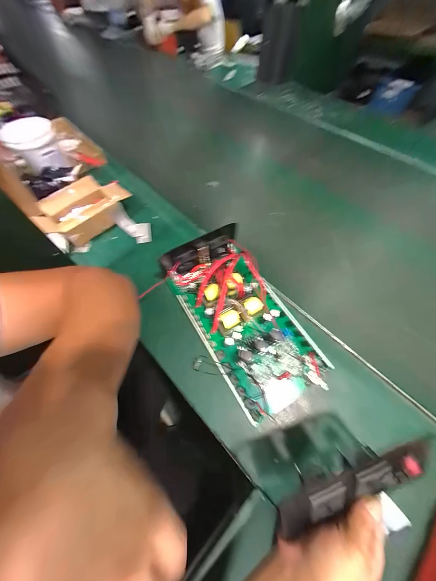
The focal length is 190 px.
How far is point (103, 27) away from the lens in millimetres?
1215

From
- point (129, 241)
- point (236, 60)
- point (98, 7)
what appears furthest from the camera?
point (98, 7)

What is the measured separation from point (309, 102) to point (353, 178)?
0.441 metres

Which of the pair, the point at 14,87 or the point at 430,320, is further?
the point at 14,87

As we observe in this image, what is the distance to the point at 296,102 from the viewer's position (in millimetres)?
947

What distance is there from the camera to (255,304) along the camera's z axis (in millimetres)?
386

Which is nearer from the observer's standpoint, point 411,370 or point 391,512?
point 391,512

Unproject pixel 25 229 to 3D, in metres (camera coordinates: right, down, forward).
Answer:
(-0.276, -0.088, 0.278)

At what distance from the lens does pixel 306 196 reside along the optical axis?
3.288 feet

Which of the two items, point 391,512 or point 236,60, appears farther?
point 236,60

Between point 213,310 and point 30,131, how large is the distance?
68.5 cm

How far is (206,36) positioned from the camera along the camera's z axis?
1222 millimetres

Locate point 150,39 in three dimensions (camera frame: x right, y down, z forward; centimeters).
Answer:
(-45.3, -168.5, 130.1)

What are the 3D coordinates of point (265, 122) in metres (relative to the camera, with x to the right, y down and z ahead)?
(0.275, -0.970, 1.118)

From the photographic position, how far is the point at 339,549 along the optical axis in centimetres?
19.3

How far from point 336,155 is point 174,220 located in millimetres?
775

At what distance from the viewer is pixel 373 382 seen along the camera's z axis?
1.159ft

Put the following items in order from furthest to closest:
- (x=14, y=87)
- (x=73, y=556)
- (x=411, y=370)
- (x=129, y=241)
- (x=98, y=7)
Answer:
(x=98, y=7)
(x=14, y=87)
(x=411, y=370)
(x=129, y=241)
(x=73, y=556)

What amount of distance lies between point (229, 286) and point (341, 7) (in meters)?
1.558

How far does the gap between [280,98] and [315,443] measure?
1.364m

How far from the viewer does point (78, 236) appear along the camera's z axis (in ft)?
1.539

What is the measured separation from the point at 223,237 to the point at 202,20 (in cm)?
167.8

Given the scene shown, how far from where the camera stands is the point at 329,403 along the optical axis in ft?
1.116
